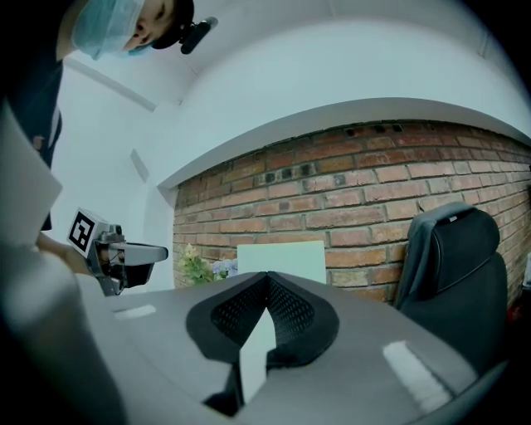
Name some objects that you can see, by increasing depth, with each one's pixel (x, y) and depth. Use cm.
- pale green board: [305, 260], 29.1 cm
- blue flower: [232, 271], 36.6 cm
- blue flower: [216, 267], 37.0 cm
- green plant: [198, 270], 39.1 cm

